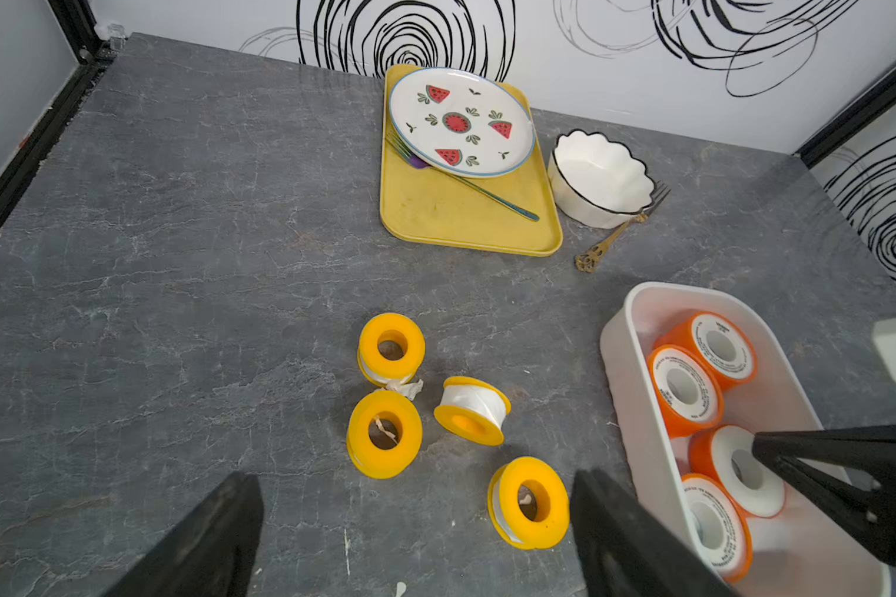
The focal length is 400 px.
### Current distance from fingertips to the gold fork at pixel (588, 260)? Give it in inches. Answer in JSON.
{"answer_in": 17.3}

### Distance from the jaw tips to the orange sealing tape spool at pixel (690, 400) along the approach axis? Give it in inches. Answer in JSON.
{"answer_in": 7.8}

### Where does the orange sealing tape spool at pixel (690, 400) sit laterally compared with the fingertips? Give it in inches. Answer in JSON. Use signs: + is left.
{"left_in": -9.6}

